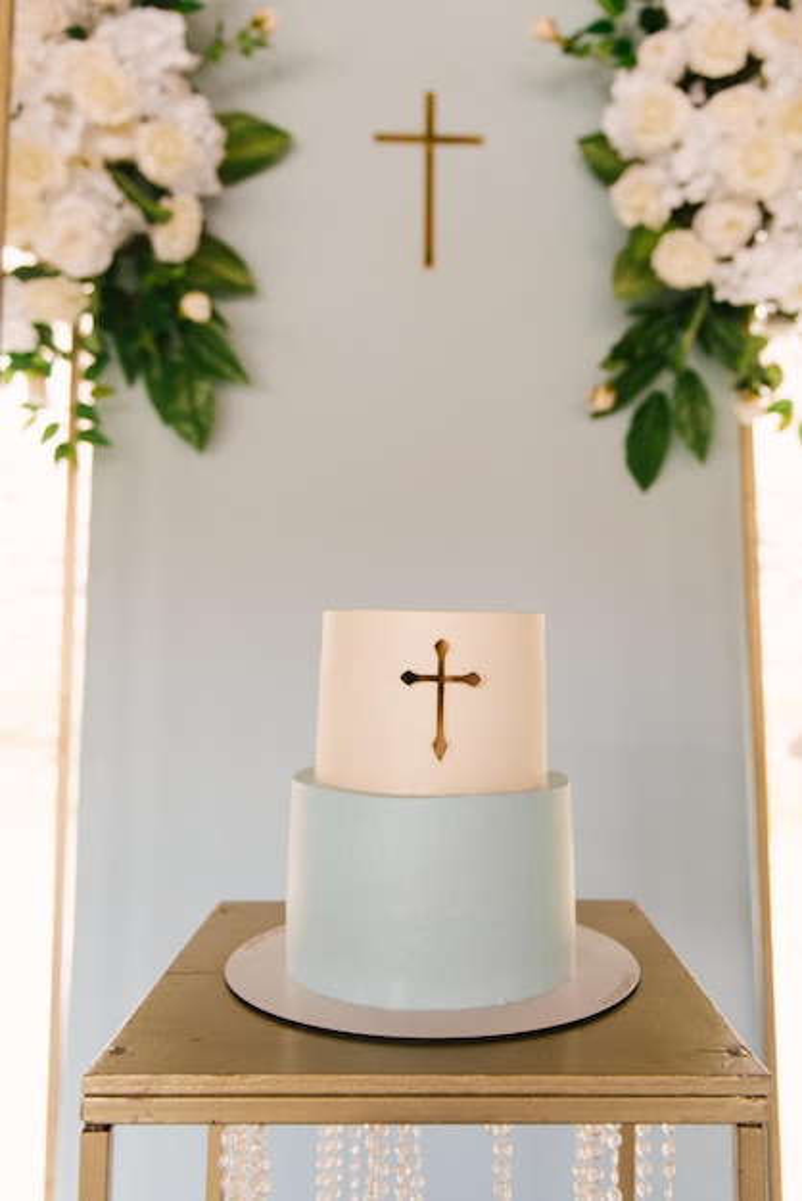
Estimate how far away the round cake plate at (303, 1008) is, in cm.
70.3
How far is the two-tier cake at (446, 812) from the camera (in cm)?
72.8
